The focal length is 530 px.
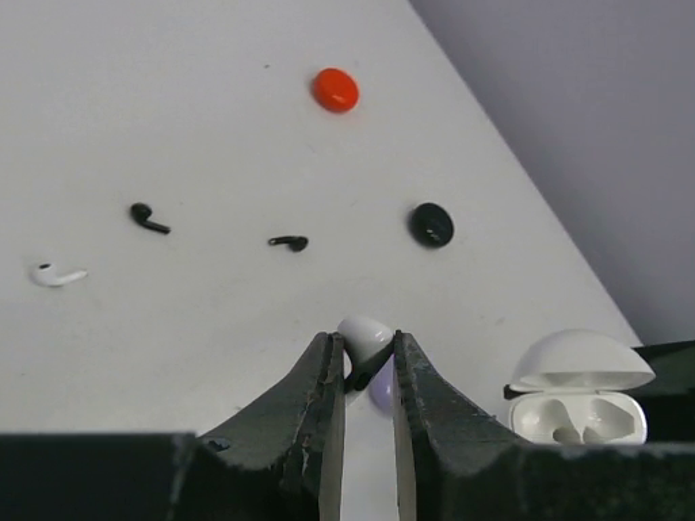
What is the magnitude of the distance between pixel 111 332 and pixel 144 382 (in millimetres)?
41

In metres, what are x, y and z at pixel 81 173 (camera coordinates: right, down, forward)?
(-0.197, -0.064, 0.402)

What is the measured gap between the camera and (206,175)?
45.4cm

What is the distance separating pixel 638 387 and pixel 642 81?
1.731 ft

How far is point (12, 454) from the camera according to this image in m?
0.034

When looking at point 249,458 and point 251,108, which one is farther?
point 251,108

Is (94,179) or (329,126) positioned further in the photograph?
(329,126)

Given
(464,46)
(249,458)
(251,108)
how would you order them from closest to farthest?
1. (249,458)
2. (251,108)
3. (464,46)

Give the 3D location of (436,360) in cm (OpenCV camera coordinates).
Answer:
(8.3, 9.3, 48.8)

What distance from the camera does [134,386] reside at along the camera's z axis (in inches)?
14.02

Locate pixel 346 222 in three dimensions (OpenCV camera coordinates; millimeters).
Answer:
(-1, -35, 505)

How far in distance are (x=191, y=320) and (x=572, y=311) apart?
17.39 inches

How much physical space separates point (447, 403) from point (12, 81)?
1.452 feet

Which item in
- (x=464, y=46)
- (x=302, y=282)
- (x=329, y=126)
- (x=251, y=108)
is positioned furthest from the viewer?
(x=464, y=46)

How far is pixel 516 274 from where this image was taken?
23.42 inches

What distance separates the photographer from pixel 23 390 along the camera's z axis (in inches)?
12.82

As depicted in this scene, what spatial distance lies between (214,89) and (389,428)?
34.0cm

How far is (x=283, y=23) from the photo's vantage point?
22.92 inches

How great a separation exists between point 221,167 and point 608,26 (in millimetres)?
467

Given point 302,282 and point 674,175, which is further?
point 674,175

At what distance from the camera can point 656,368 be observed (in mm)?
193

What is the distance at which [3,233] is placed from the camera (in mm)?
358

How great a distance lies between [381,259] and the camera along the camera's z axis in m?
0.507
